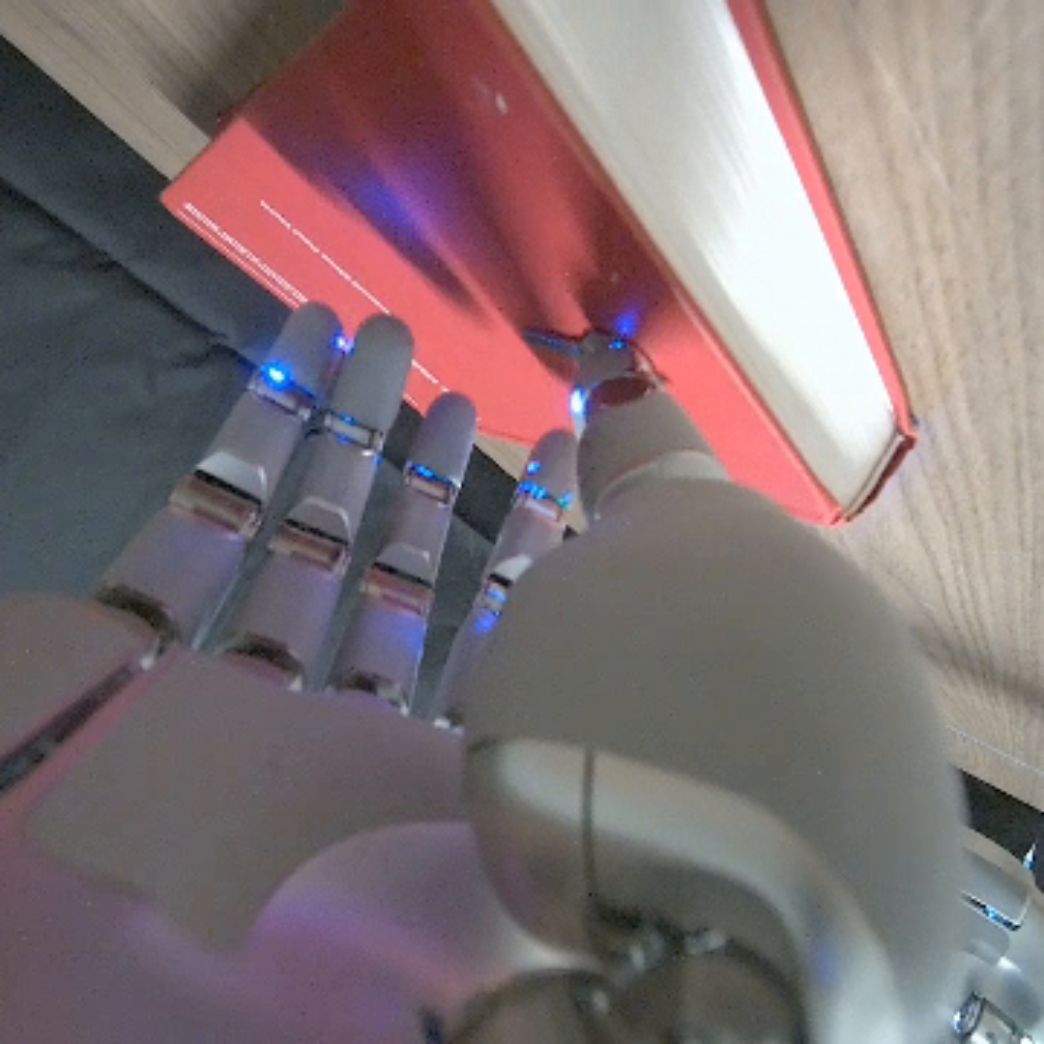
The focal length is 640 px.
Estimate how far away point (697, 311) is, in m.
0.124
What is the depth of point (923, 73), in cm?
9.9
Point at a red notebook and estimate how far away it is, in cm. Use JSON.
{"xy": [514, 163], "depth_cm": 11.6}
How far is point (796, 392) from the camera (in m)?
0.146
